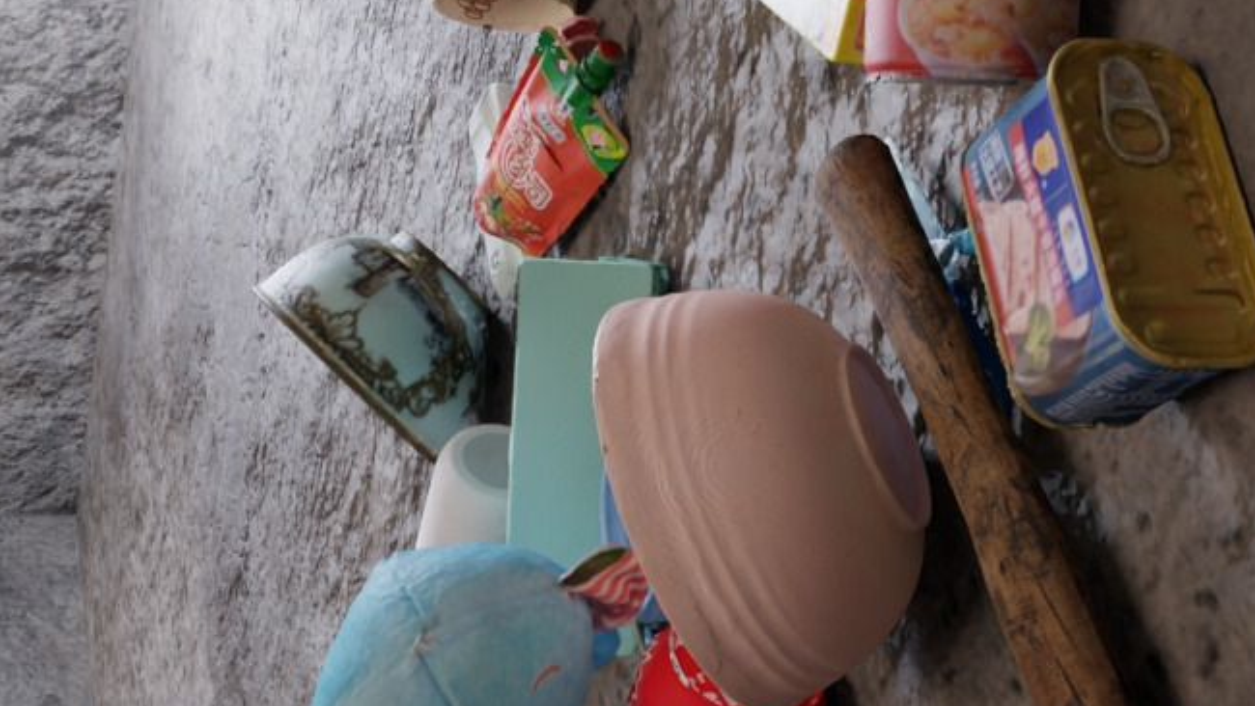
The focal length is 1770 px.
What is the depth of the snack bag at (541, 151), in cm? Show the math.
Edges: (591, 19), (490, 235)
True size ≈ 13.0 cm
Size in the image = √((591 − 490)² + (235 − 19)²) = 238 px
Depth = focal length × true size / size in the image = 1770 × 13.0 / 238 = 96.7 cm
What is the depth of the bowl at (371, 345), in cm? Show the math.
Edges: (296, 254), (471, 420)
True size ≈ 14.9 cm
Size in the image = √((471 − 296)² + (420 − 254)²) = 241 px
Depth = focal length × true size / size in the image = 1770 × 14.9 / 241 = 109.4 cm
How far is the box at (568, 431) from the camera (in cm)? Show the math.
Edges: (591, 260), (576, 564)
True size ≈ 15.0 cm
Size in the image = √((591 − 576)² + (564 − 260)²) = 304 px
Depth = focal length × true size / size in the image = 1770 × 15.0 / 304 = 87.3 cm
